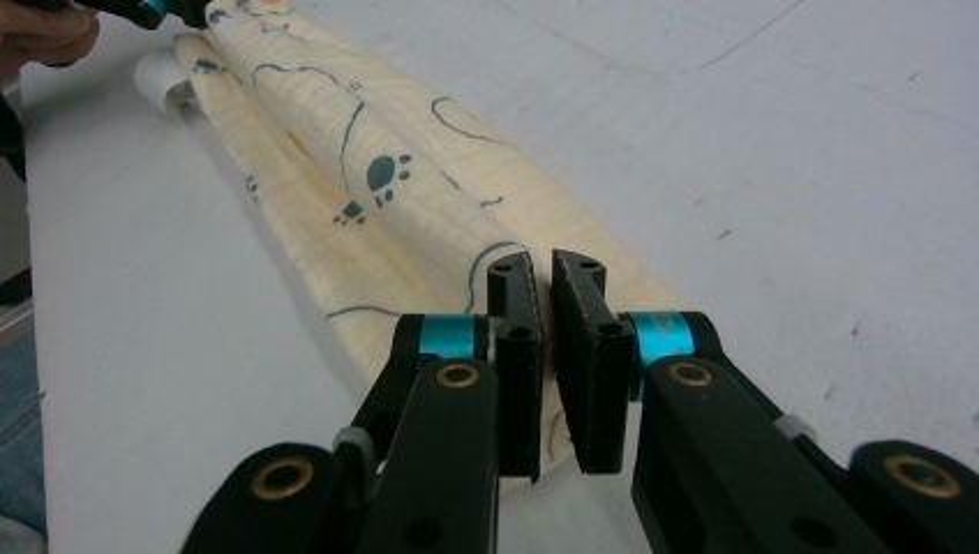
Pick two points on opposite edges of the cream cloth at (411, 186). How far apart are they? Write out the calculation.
True size ≈ 9.1 cm
Endpoints: (309, 289), (477, 121)
Size in the image = √((477 - 309)² + (289 - 121)²) = 238 px
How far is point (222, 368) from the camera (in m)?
0.172
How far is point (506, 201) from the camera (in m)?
0.170
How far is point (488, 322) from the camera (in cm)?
8.8
